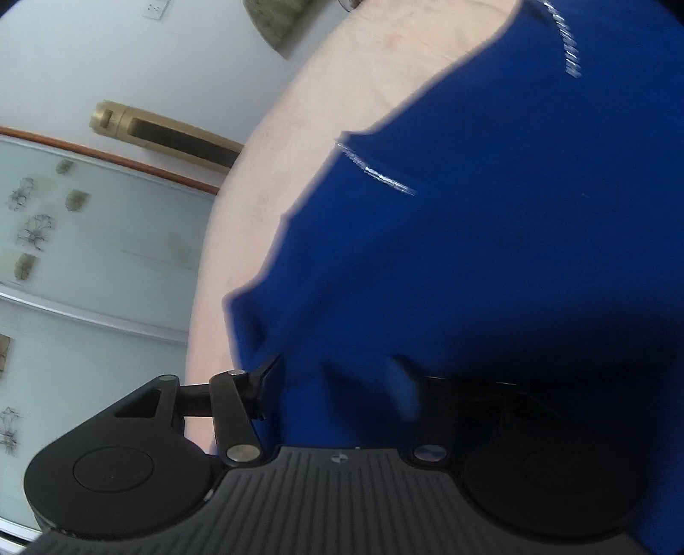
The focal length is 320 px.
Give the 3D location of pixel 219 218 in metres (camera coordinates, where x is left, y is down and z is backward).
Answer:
(0.249, -0.141, -0.630)

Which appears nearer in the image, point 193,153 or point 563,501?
point 563,501

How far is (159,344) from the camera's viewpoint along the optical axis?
34.89 inches

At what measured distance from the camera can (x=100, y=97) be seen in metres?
0.88

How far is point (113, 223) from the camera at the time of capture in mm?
977

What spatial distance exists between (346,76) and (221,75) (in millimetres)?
995

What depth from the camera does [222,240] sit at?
57.3cm

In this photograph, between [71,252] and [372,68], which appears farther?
[71,252]

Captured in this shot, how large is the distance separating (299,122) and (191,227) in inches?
39.23

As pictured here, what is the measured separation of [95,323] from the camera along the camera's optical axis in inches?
29.73

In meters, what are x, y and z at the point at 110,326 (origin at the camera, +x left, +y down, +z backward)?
(0.689, 0.125, -0.783)

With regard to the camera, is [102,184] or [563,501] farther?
[102,184]

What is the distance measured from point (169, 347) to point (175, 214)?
60.1 centimetres

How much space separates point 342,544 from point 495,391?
6.1 centimetres

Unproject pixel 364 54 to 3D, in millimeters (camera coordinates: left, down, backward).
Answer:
(-31, -273, -302)

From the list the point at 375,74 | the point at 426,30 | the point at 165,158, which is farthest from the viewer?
the point at 165,158

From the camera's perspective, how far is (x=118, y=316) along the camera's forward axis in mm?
823

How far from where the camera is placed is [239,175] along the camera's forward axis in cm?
59.2

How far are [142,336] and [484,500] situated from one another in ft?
3.39

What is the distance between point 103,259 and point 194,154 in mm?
497

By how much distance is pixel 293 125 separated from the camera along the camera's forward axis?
41.7cm

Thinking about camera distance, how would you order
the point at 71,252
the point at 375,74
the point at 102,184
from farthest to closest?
the point at 102,184, the point at 71,252, the point at 375,74

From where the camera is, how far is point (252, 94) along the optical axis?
42.95 inches
